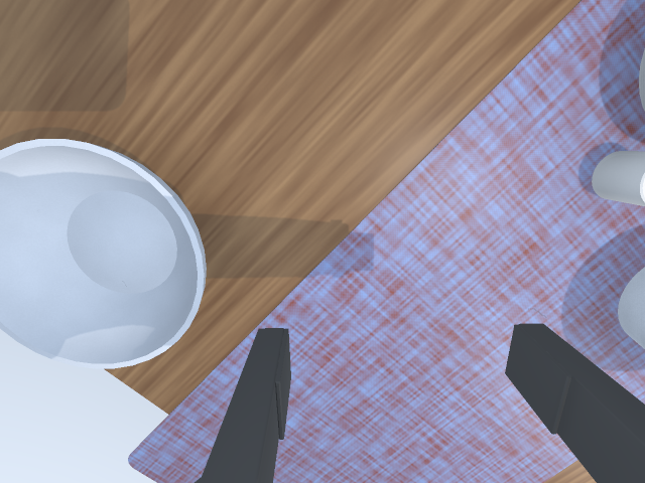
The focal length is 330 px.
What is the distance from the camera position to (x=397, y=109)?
17.2 cm

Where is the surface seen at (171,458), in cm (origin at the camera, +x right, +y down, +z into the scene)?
(-10.9, 15.7, 23.6)

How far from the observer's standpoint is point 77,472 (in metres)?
0.336

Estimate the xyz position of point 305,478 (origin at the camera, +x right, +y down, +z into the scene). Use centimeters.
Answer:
(-1.2, 17.7, 24.3)

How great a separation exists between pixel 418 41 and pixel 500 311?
16.3cm

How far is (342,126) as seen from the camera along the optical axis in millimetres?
174

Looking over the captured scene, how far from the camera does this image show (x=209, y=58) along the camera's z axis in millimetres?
164

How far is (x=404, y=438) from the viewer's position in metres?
0.233

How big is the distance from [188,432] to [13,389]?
261mm

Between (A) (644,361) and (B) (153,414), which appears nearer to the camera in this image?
(A) (644,361)

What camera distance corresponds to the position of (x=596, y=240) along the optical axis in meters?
0.193

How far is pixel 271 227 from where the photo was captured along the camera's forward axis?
18.9 cm

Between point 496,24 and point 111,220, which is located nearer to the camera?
point 496,24

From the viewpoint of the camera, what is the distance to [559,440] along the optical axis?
0.236 m

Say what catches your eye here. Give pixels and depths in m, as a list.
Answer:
- bowl (94, 256): 0.188 m
- cylinder (621, 177): 0.164 m

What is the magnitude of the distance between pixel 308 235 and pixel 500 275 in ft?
0.389

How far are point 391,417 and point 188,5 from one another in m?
0.271

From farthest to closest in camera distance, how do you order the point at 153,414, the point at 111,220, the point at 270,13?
the point at 153,414, the point at 111,220, the point at 270,13
